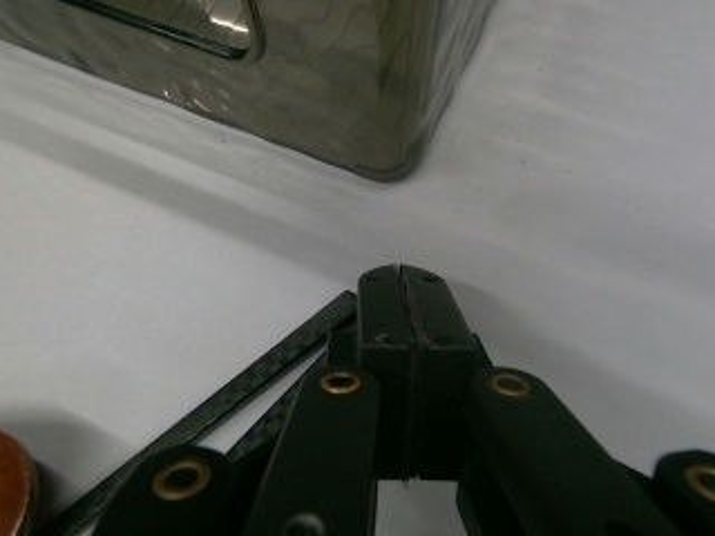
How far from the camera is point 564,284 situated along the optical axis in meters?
0.117

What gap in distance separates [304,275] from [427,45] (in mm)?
59

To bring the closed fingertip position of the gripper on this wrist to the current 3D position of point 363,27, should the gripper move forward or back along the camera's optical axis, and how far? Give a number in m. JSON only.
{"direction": "back", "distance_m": 0.027}

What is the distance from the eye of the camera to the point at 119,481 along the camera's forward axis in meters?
0.105

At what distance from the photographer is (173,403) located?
110 mm

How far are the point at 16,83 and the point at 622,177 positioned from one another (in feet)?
0.592

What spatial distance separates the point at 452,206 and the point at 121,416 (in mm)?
95

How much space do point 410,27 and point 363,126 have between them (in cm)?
2.9

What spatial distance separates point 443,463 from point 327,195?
0.076m

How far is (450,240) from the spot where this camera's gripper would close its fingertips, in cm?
2.4

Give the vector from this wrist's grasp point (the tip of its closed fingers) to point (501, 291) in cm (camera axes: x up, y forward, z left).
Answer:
(0.1, 0.5, -2.8)

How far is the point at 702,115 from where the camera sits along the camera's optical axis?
0.437 feet

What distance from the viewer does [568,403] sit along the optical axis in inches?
4.20

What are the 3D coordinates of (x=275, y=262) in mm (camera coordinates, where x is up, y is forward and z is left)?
(1, 123, 21)

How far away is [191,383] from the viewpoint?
4.40 inches

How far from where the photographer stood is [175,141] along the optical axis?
13.8 cm

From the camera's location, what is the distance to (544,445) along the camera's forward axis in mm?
58

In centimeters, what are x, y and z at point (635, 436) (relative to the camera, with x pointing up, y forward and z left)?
(-3.6, 10.3, -5.9)

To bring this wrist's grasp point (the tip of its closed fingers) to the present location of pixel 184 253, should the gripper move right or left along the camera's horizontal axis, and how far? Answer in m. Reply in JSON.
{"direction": "left", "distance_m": 0.051}

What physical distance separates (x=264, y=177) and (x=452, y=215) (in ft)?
0.168

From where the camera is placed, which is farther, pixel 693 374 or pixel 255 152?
pixel 255 152

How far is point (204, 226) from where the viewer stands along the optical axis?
127 millimetres

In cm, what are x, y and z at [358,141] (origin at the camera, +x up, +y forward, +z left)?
(3.0, 11.7, 0.0)

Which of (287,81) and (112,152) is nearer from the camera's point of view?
(287,81)
